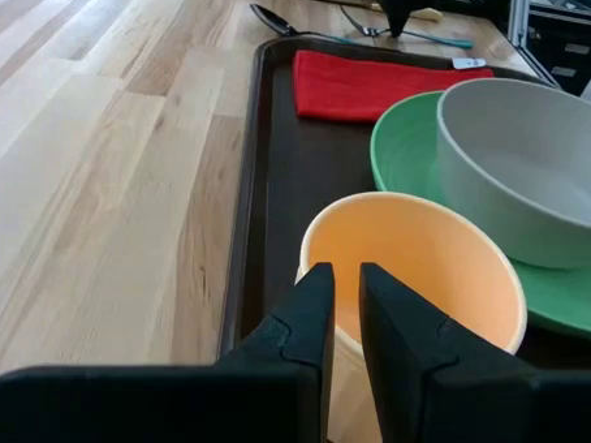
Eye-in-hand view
Lateral shift needed to align the end effector with the dark brown rimmed plastic tray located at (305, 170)? Use cm.
Answer: 1.7 cm left.
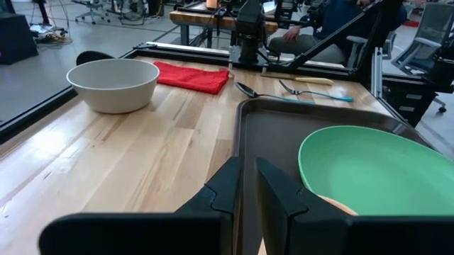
Lateral shift needed to align the end effector with the tray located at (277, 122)?
1: 9.0 cm right
2: 9.0 cm left
Answer: 1: 9.0 cm right
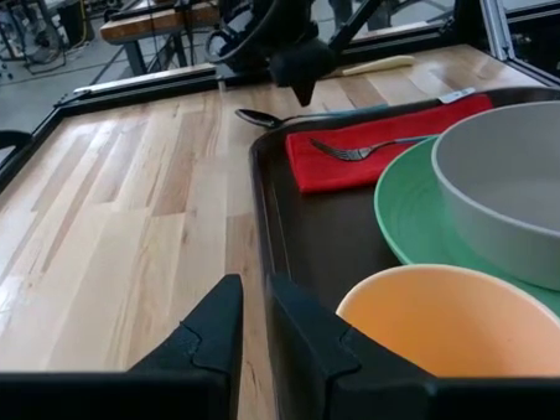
Lateral shift needed to align the end effector with the pale orange round cup?
1: 9.3 cm left
2: 9.3 cm right
Answer: 2: 9.3 cm right
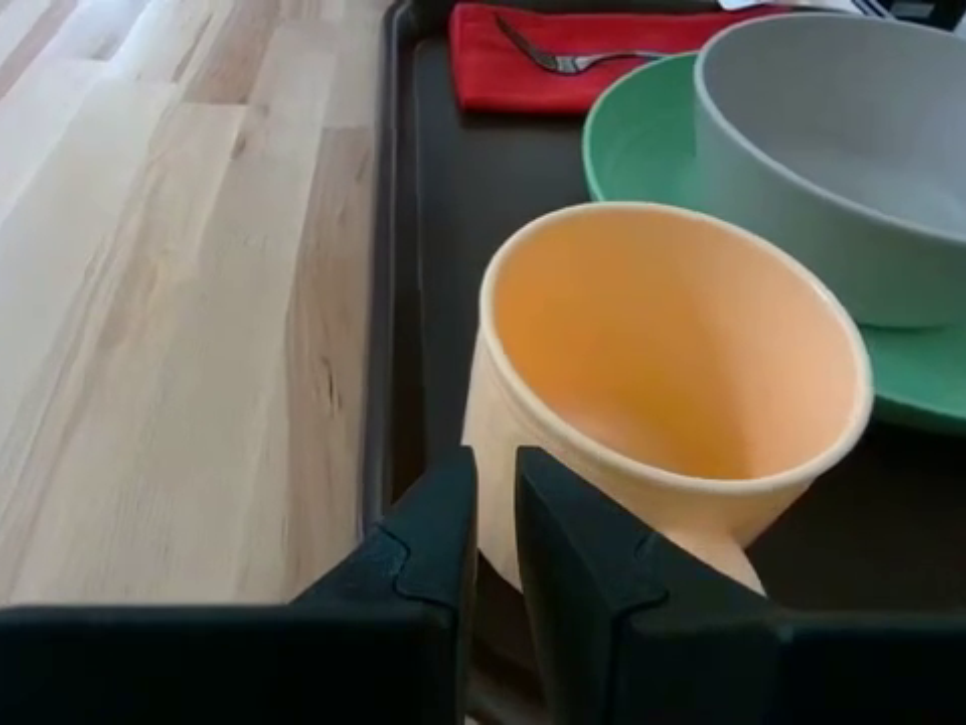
Lateral shift needed to align the end effector with the dark brown rimmed plastic tray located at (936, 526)?
1: 15.8 cm right
2: 15.8 cm left
Answer: 1: 15.8 cm right
